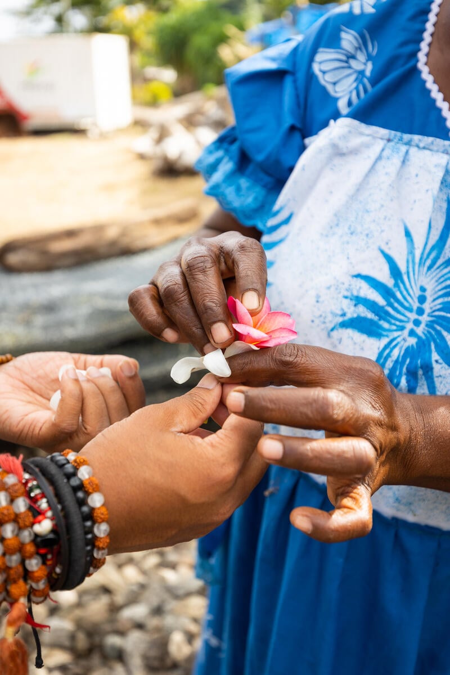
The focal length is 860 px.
Prompt: Give me the range from the camera to the black cord at 36,638. (Unit: centimeters)
Response: 46.6

Prompt: Estimate the camera's range to the braided bracelet at 70,520. (Unit: centimeters)
Response: 45.2

Prompt: How far away does the stacked bracelet at 95,511 sit from the point where this was shot? (Unit: centimeters)
Response: 45.6

